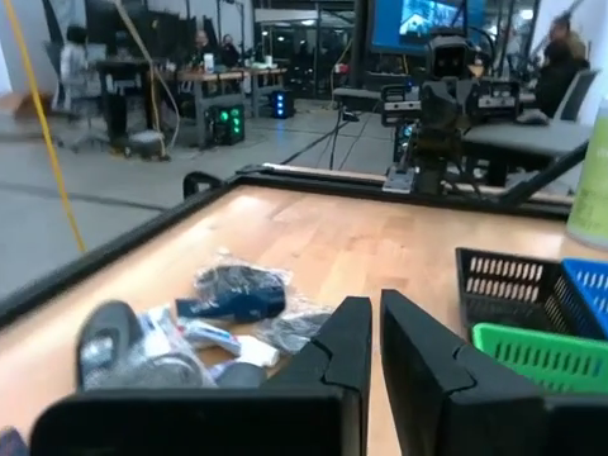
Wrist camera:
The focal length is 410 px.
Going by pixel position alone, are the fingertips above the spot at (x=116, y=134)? No.
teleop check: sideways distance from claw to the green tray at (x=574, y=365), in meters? It comes to 0.166 m to the right.
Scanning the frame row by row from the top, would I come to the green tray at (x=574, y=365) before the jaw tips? No.
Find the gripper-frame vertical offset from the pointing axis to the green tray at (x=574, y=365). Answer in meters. The gripper should go 0.139 m down.
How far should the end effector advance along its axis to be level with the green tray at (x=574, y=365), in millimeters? About 152 mm.
